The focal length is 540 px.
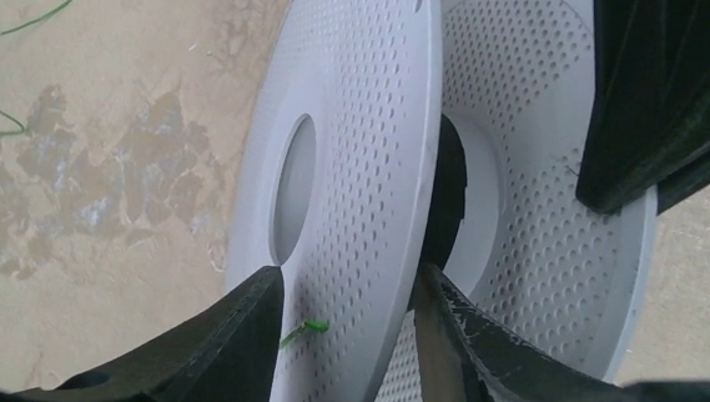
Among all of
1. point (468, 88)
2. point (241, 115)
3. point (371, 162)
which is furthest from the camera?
point (241, 115)

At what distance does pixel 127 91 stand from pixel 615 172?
0.30m

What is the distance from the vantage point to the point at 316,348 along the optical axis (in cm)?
13.5

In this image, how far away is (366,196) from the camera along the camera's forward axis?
122mm

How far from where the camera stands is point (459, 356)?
8.5 cm

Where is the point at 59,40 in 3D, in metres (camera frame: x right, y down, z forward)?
(-0.193, -0.105, 0.353)

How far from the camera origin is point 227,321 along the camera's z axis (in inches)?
3.97

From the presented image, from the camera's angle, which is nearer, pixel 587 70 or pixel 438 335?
pixel 438 335

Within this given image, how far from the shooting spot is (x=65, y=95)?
351 millimetres

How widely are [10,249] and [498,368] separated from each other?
1.206ft

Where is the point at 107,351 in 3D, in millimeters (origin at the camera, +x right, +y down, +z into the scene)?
(-152, 92, 337)

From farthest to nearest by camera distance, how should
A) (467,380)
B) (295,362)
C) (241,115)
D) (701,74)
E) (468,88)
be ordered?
(241,115) → (468,88) → (295,362) → (701,74) → (467,380)

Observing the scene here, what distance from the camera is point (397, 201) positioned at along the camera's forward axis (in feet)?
0.35

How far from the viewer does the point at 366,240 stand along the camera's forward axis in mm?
118

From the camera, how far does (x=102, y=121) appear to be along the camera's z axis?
0.34 meters

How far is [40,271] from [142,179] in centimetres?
9.1

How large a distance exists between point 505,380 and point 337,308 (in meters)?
0.06

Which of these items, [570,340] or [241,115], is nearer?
[570,340]

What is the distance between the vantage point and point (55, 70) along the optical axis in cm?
35.3

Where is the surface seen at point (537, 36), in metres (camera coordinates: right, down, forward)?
(0.061, -0.055, 0.175)

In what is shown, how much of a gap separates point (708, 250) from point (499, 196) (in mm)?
165

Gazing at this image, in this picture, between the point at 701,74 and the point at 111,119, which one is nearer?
the point at 701,74

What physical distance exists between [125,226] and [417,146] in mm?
282
